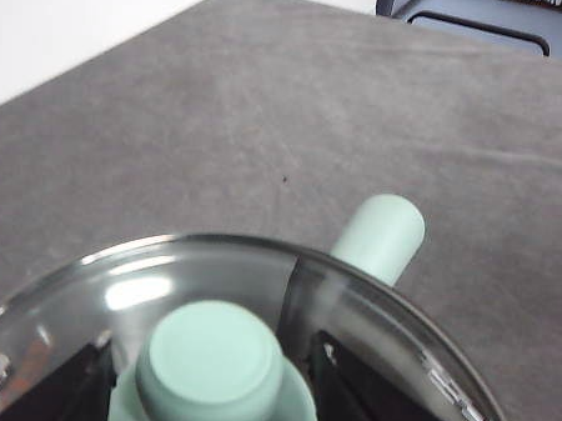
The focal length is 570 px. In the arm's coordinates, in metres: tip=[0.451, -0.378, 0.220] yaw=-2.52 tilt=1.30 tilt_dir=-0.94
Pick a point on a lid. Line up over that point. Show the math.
Lid: at (115, 292)
Spot straight below the gripper: (216, 351)
Error right in the picture ≈ -0.037 m
Error up in the picture ≈ 0.063 m
Picture right, in the arm's axes = (cos(yaw), sin(yaw)) = (cos(-2.52), sin(-2.52)) = (-0.813, -0.582)
Picture up, in the arm's axes = (-sin(yaw), cos(yaw)) = (0.582, -0.813)
Move = error right · picture right + error up · picture up = -0.037 · (-0.813, -0.582) + 0.063 · (0.582, -0.813) = (0.067, -0.030) m
Target = tip + move = (0.451, -0.378) + (0.067, -0.030) = (0.518, -0.408) m
Length of the move = √(0.067² + (-0.030)²) = 0.073 m
Lined up before moving (within 0.02 m)? 0.073 ≥ 0.02, so no
